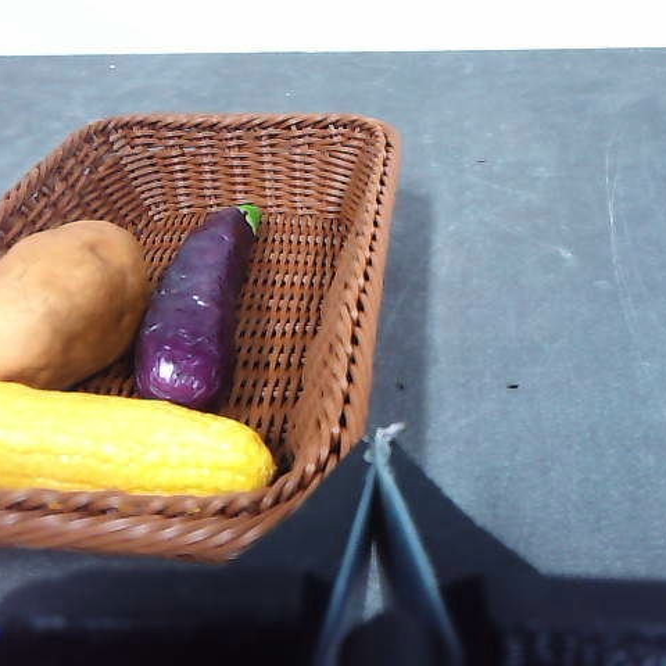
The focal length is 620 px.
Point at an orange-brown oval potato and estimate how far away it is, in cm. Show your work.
Location: (50, 315)
Opposite edges: (16, 244), (86, 374)
Apparent size = √((86 - 16)² + (374 - 244)²) = 148 px
True size ≈ 6.0 cm
Depth = focal length × true size / apparent size = 620 × 6.0 / 148 = 25.1 cm
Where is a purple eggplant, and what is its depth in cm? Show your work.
Location: (186, 332)
Opposite edges: (152, 294), (236, 308)
Apparent size = √((236 - 152)² + (308 - 294)²) = 85 px
True size ≈ 3.4 cm
Depth = focal length × true size / apparent size = 620 × 3.4 / 85 = 24.8 cm
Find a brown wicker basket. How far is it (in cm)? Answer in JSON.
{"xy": [319, 174], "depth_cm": 38.3}
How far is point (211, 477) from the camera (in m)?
0.206
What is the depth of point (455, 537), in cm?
8.9
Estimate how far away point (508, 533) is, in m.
0.234
